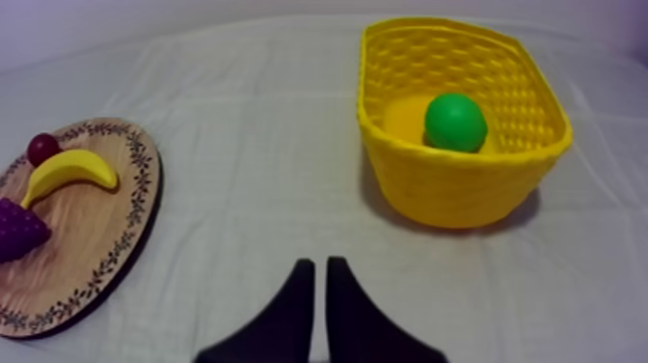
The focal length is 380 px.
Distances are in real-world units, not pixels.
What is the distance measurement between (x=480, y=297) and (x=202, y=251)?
0.234m

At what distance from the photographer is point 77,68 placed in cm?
53.6

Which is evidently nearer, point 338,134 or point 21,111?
point 338,134

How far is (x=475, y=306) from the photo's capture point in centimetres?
26.9

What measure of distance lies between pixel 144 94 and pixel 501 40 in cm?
46.2

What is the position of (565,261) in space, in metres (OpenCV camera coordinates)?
(0.210, 0.071, 0.289)

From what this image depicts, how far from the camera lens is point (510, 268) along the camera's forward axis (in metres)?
0.288

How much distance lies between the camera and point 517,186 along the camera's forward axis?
0.261 metres

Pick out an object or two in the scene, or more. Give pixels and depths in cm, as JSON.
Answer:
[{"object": "pear", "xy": [455, 122], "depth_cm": 33.8}, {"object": "basket", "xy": [453, 197], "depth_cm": 26.7}, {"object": "bare table", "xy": [251, 136], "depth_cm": 39.6}]

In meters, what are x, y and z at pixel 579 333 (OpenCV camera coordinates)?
(0.202, 0.125, 0.244)

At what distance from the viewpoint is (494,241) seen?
1.006 feet

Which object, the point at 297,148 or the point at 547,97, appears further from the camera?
the point at 297,148

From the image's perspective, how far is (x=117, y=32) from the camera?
0.574 m

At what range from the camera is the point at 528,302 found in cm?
26.7

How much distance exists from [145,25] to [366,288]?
1.952 feet

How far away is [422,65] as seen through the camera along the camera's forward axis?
0.408 meters

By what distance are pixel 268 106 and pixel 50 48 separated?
566 mm

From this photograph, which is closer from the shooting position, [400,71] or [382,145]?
[382,145]
